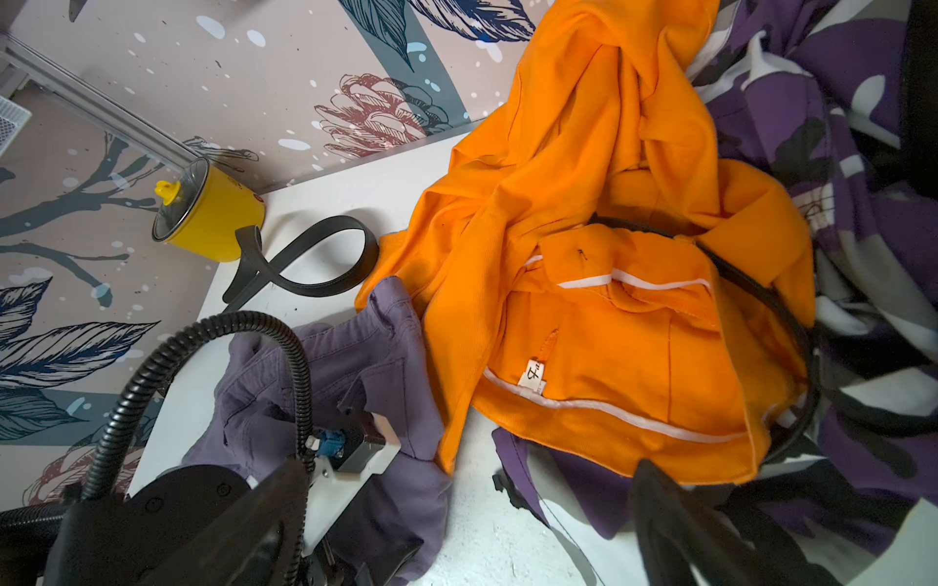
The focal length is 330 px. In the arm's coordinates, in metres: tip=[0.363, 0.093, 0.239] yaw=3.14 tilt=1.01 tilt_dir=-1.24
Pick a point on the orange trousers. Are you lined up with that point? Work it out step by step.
Orange trousers: at (609, 355)
Where the gripper would land if lowered straight down: (591, 472)
Gap right in the image ≈ 0.028 m
Gap up in the image ≈ 0.085 m
Image right, in the arm's axes = (cos(yaw), sin(yaw)) = (cos(3.14), sin(3.14)) = (-1.000, 0.002)
Image up, in the arm's axes = (-sin(yaw), cos(yaw)) = (-0.002, -1.000)
Move = gap right × image right + gap up × image up = 0.028 × (-1.000, 0.002) + 0.085 × (-0.002, -1.000) = (-0.028, -0.085) m
Target = tip + move = (0.363, 0.093) + (-0.028, -0.085) = (0.335, 0.008) m
Distance to move = √((-0.028)² + (-0.085)²) = 0.089 m
Lined up (within 0.02 m)? 0.089 ≥ 0.02, so no
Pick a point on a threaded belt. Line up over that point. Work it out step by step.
Threaded belt: at (739, 278)
Where the gripper would land if lowered straight down: (591, 472)
Gap right in the image ≈ 0.120 m
Gap up in the image ≈ 0.108 m
Image right, in the arm's axes = (cos(yaw), sin(yaw)) = (cos(3.14), sin(3.14)) = (-1.000, 0.002)
Image up, in the arm's axes = (-sin(yaw), cos(yaw)) = (-0.002, -1.000)
Move = gap right × image right + gap up × image up = 0.120 × (-1.000, 0.002) + 0.108 × (-0.002, -1.000) = (-0.120, -0.108) m
Target = tip + move = (0.363, 0.093) + (-0.120, -0.108) = (0.243, -0.015) m
Distance to move = √((-0.120)² + (-0.108)²) = 0.161 m
Lined up already (within 0.02 m)? 0.161 ≥ 0.02, so no
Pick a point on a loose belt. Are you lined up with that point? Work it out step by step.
Loose belt: at (370, 254)
Where the gripper would land if lowered straight down: (591, 472)
Gap right in the image ≈ -0.258 m
Gap up in the image ≈ 0.255 m
Image right, in the arm's axes = (cos(yaw), sin(yaw)) = (cos(3.14), sin(3.14)) = (-1.000, 0.002)
Image up, in the arm's axes = (-sin(yaw), cos(yaw)) = (-0.002, -1.000)
Move = gap right × image right + gap up × image up = -0.258 × (-1.000, 0.002) + 0.255 × (-0.002, -1.000) = (0.257, -0.256) m
Target = tip + move = (0.363, 0.093) + (0.257, -0.256) = (0.620, -0.163) m
Distance to move = √(0.257² + (-0.256)²) = 0.363 m
Lined up (within 0.02 m)? 0.363 ≥ 0.02, so no
